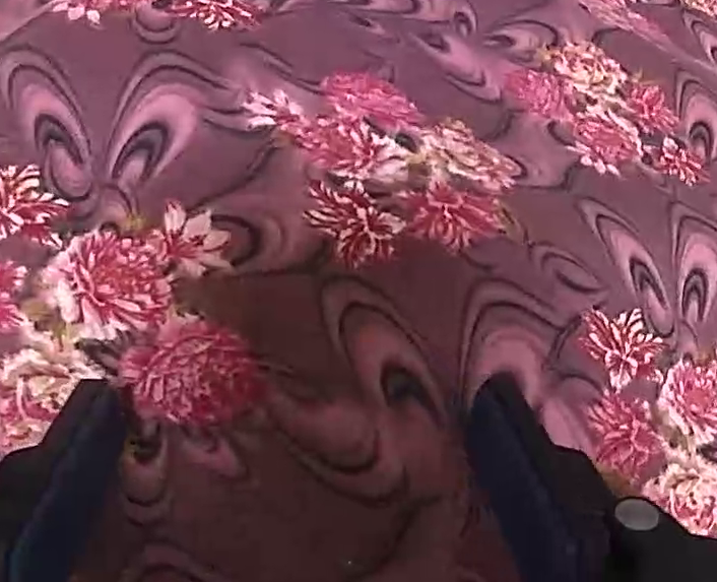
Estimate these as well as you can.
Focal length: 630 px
How far would I have to move to get from the point at (562, 462) to the point at (169, 401) in a straight line? [mm] Number only. -> 70
Quick one: the point at (606, 268) or the point at (535, 505), which is farther out from the camera? -> point at (606, 268)
Estimate, in the real 3D scene, the distance from the point at (606, 268) to the point at (124, 561). [mm] Number only. -> 123
depth from camera for the point at (352, 252)
[mm] Number only. -> 130
